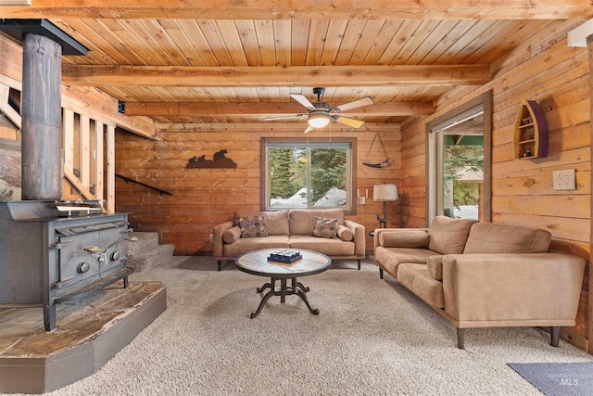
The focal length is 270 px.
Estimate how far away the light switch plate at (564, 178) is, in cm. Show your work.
Edges: (552, 179), (575, 179)
Actual size ≈ 17.7 cm
Size in pixels = 575 − 552 = 23 px
Depth = focal length × actual size / size in pixels = 270 × 17.7 / 23 = 207.8 cm
